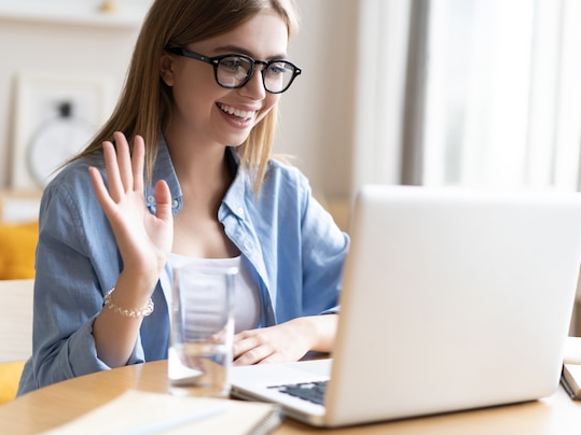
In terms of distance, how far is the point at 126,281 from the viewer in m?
1.15

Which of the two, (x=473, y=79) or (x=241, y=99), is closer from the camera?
(x=241, y=99)

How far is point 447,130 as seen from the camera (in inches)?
146

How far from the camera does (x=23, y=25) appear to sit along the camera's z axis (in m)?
4.52

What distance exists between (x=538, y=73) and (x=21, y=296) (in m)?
1.98

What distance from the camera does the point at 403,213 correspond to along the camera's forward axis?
85 centimetres

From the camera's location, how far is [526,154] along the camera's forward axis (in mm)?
3020

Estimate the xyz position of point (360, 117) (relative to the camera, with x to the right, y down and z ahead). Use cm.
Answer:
(32, -46, 430)

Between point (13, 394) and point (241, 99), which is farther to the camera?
point (13, 394)

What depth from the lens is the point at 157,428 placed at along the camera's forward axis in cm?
80

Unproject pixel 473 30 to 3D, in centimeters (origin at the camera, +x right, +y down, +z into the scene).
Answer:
(67, -69, 343)

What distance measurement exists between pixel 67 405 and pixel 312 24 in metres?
4.06

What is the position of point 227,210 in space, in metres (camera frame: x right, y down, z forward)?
(-0.10, -0.01, 1.56)

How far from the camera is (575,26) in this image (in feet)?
8.90

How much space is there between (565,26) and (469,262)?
205 centimetres

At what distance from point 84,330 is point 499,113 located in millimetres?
2243

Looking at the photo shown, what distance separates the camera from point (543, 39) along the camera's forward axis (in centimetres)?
287

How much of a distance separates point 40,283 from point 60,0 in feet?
11.5

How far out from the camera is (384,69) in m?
4.07

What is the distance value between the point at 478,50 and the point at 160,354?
2264 mm

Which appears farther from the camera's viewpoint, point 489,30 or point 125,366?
point 489,30

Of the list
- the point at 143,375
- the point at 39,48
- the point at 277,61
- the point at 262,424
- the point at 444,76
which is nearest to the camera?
the point at 262,424

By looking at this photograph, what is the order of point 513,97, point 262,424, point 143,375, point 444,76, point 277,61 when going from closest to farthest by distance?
point 262,424
point 143,375
point 277,61
point 513,97
point 444,76
